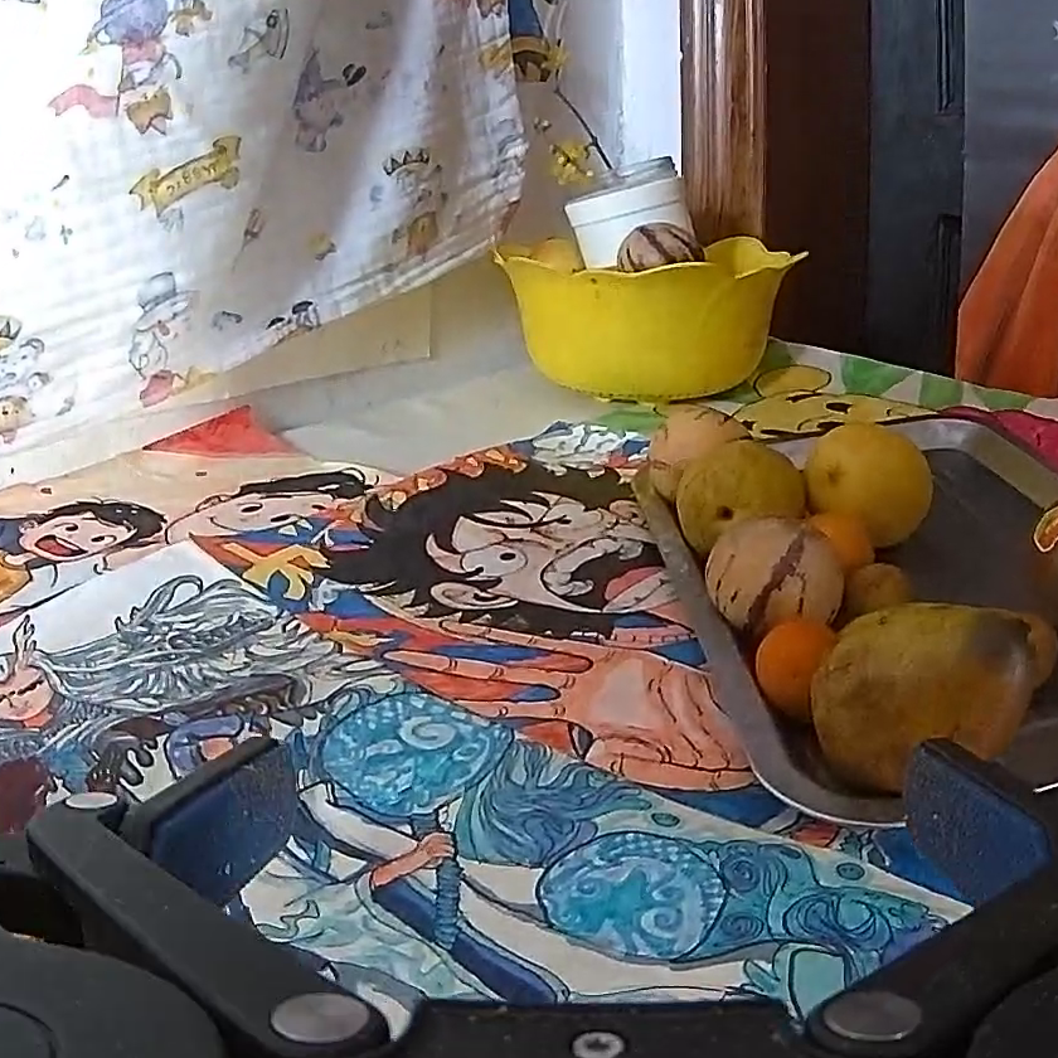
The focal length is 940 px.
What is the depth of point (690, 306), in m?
0.58
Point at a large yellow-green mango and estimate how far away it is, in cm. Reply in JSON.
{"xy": [917, 692], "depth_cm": 21.9}
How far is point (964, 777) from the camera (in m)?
0.11
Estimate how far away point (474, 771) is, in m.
0.27
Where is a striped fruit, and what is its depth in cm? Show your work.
Position in the image: (659, 246)
Endpoints: (617, 252), (694, 238)
Span in pixels = √((694 − 617)² + (252 − 238)²) = 78 px
Physical span ≈ 4.8 cm
Distance from the camera = focal length × physical span / span in pixels = 940 × 4.8 / 78 = 57.8 cm
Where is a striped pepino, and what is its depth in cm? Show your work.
Position in the image: (772, 576)
Endpoints: (707, 588), (840, 562)
Span in pixels = √((840 − 707)² + (588 − 562)²) = 136 px
Physical span ≈ 4.8 cm
Distance from the camera = focal length × physical span / span in pixels = 940 × 4.8 / 136 = 33.2 cm
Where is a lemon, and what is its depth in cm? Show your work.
Position in the image: (869, 481)
Endpoints: (813, 446), (925, 516)
Span in pixels = √((925 − 813)² + (516 − 446)²) = 132 px
Physical span ≈ 5.6 cm
Distance from the camera = focal length × physical span / span in pixels = 940 × 5.6 / 132 = 39.9 cm
